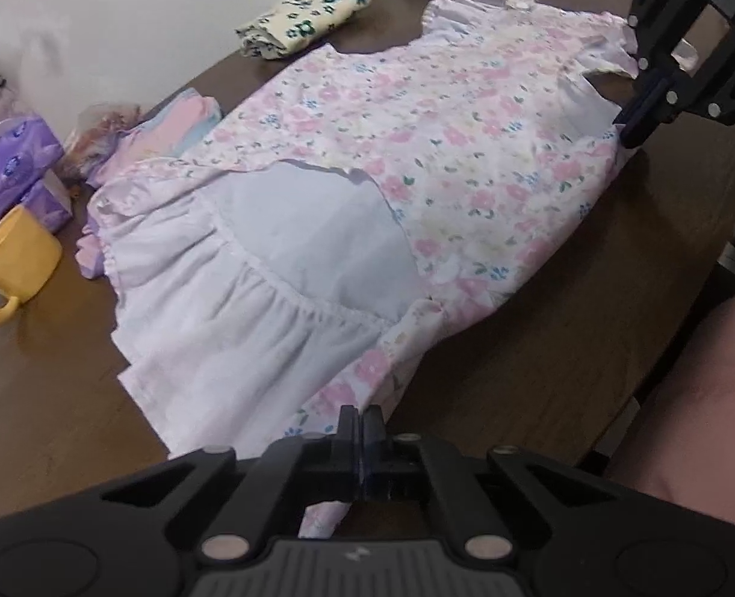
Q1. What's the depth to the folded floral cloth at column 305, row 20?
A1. It's 528mm away.

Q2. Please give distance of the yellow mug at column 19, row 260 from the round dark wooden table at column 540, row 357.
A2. Close to 499mm.

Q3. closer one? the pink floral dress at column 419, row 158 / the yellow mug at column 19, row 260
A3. It looks like the pink floral dress is nearer.

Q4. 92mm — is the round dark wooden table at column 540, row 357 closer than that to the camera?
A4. No.

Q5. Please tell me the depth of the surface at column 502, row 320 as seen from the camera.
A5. About 207mm.

